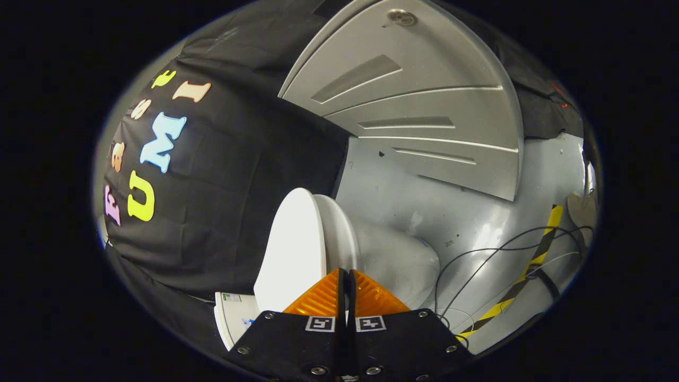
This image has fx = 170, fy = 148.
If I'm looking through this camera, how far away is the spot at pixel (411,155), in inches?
I'd say 15.5 in.
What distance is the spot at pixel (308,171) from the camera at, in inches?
Its depth is about 42.0 in.
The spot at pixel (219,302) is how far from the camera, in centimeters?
Around 32.0 cm.
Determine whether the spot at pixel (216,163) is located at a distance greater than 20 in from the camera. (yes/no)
Yes.
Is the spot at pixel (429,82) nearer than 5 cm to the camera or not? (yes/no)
No.
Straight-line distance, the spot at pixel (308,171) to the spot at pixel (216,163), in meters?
~0.573 m
